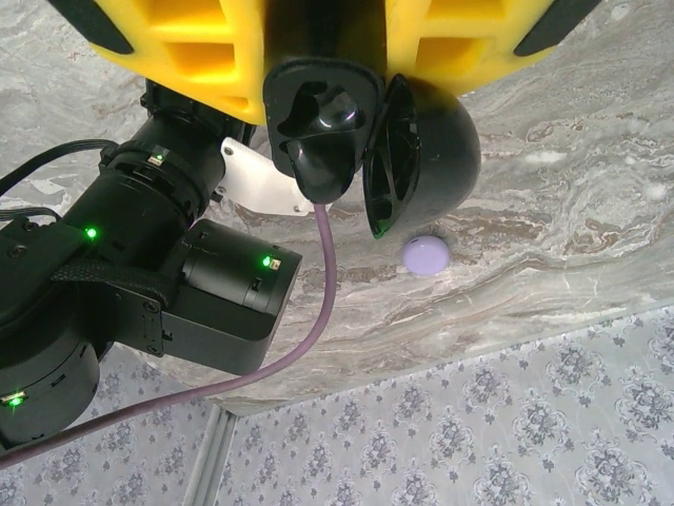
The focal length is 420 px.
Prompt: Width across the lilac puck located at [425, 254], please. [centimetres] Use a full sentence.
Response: Measured across, the lilac puck located at [425, 254] comes to 4.9 cm.

